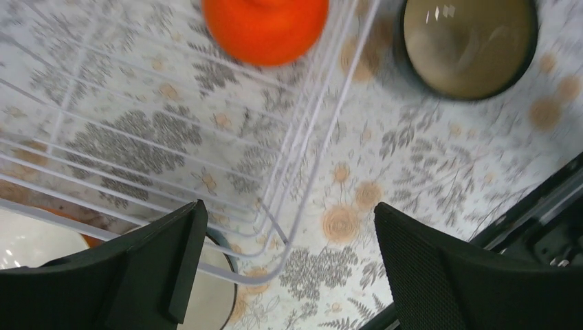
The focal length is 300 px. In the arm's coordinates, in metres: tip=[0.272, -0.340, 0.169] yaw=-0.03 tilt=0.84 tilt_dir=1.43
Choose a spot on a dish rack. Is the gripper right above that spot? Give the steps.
Dish rack: at (100, 51)
Spot straight below the gripper: (272, 180)
Gap right in the picture: about -0.165 m
Gap up in the picture: about 0.124 m
Picture right, in the arm's axes = (cos(yaw), sin(yaw)) = (cos(-0.03), sin(-0.03)) = (1.000, -0.030)
Picture up, in the arm's axes = (-sin(yaw), cos(yaw)) = (0.030, 1.000)
Move = gap right * picture right + gap up * picture up = -0.165 * (1.000, -0.030) + 0.124 * (0.030, 1.000) = (-0.161, 0.129) m
New position = tip + move = (0.272, -0.340) + (-0.161, 0.129) = (0.111, -0.211) m
Length of the move = sqrt((-0.161)^2 + 0.129^2) = 0.206 m
Lined up (within 0.02 m)? 0.206 >= 0.02, so no
